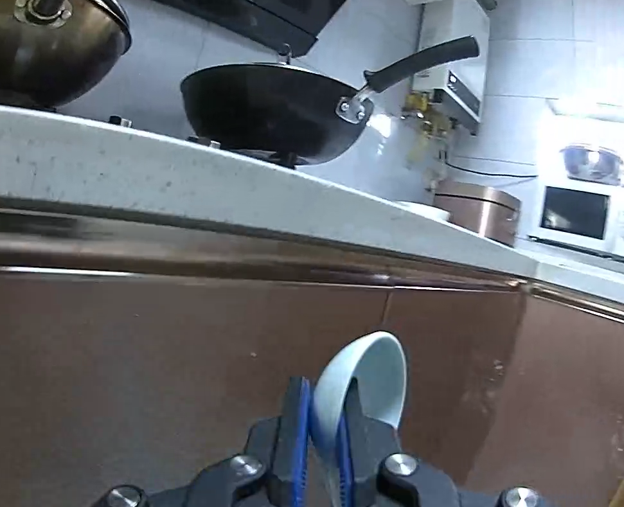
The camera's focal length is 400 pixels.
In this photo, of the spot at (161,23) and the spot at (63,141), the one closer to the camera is the spot at (63,141).
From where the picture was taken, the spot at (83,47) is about 13.0 inches away.
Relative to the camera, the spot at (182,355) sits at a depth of 9.6 inches.
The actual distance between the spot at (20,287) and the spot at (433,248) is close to 15.6 inches.
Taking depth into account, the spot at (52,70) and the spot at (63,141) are 10.4 inches apart.
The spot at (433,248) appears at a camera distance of 17.0 inches.
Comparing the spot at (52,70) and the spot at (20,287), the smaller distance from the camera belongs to the spot at (20,287).
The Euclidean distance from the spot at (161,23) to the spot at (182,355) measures 29.6 inches.
